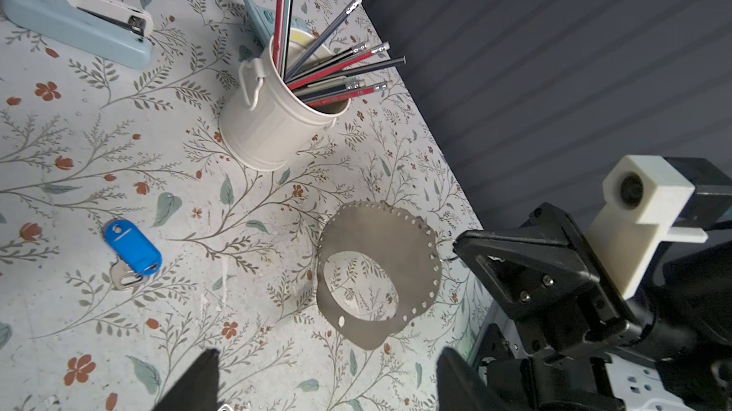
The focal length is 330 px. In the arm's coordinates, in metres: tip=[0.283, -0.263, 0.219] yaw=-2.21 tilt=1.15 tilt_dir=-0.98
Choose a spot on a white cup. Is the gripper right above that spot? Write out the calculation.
White cup: pixel (270, 123)
Going straight down, the gripper lands at: (147, 393)
Gap right in the picture ≈ 0.035 m
Gap up in the picture ≈ 0.202 m
Picture right, in the arm's axes = (cos(yaw), sin(yaw)) = (cos(-2.21), sin(-2.21)) = (-0.597, -0.803)
Picture up, in the arm's axes = (-sin(yaw), cos(yaw)) = (0.803, -0.597)
Move = gap right · picture right + gap up · picture up = 0.035 · (-0.597, -0.803) + 0.202 · (0.803, -0.597) = (0.141, -0.149) m
New position = tip + move = (0.283, -0.263) + (0.141, -0.149) = (0.424, -0.412) m
Distance to move = √(0.141² + (-0.149)²) = 0.205 m
Lined up (within 0.02 m)? 0.205 ≥ 0.02, so no
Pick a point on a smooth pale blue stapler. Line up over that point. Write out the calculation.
Smooth pale blue stapler: pixel (71, 14)
Going straight down, the gripper lands at: (147, 393)
Gap right in the picture ≈ -0.135 m
Gap up in the picture ≈ 0.249 m
Picture right, in the arm's axes = (cos(yaw), sin(yaw)) = (cos(-2.21), sin(-2.21)) = (-0.597, -0.803)
Picture up, in the arm's axes = (-sin(yaw), cos(yaw)) = (0.803, -0.597)
Move = gap right · picture right + gap up · picture up = -0.135 · (-0.597, -0.803) + 0.249 · (0.803, -0.597) = (0.281, -0.040) m
New position = tip + move = (0.283, -0.263) + (0.281, -0.040) = (0.564, -0.303) m
Distance to move = √(0.281² + (-0.040)²) = 0.284 m
Lined up to begin with (within 0.02 m)? 0.284 ≥ 0.02, so no
